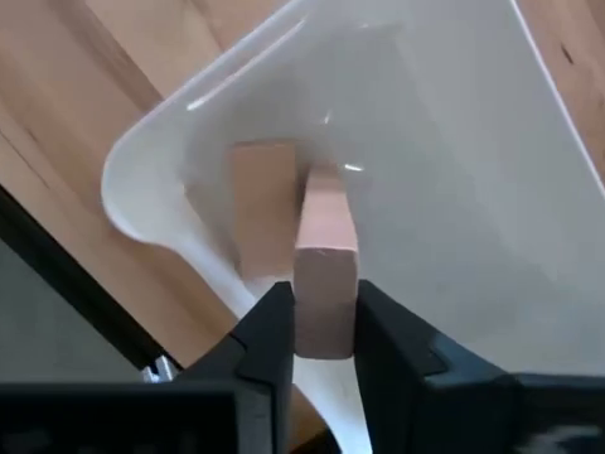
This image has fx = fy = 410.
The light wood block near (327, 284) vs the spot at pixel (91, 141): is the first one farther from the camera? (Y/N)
N
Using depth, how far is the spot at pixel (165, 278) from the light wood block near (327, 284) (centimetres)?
~15.9 cm
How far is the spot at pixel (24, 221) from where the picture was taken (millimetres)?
~209 mm
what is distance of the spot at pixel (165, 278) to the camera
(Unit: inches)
~8.9 in
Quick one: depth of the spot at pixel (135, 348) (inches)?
~9.3 in
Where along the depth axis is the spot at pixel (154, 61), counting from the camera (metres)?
~0.192 m
